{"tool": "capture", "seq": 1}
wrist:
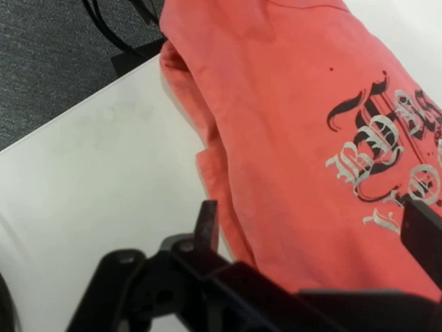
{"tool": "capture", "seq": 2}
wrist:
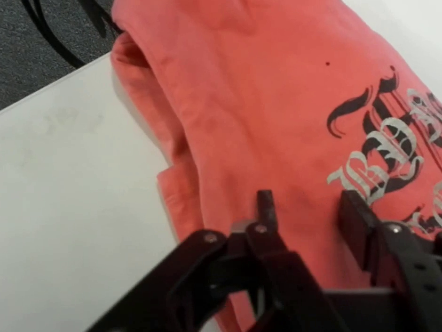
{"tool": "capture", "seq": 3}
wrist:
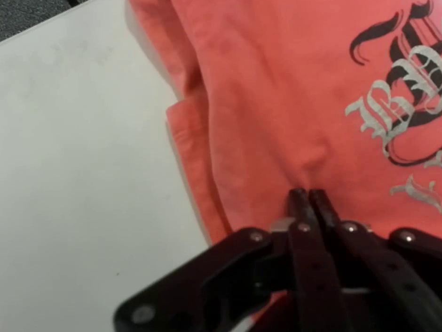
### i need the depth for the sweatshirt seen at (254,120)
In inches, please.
6.7 in

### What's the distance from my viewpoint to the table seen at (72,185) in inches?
8.2 in

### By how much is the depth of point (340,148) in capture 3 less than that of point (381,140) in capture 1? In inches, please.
2.2 in

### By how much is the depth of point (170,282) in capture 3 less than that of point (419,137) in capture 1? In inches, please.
4.8 in

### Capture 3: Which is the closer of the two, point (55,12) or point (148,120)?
Point (148,120)

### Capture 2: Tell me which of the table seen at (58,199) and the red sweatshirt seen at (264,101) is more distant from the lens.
The table

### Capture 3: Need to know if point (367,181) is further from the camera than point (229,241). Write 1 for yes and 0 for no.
1

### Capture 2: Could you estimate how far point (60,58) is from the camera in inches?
37.0 in

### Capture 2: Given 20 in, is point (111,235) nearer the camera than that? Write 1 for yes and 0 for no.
1

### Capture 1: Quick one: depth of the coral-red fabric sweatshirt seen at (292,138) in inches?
9.1 in

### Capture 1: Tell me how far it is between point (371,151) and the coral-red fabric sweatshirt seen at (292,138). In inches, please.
2.1 in

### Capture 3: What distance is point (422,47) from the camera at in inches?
6.4 in

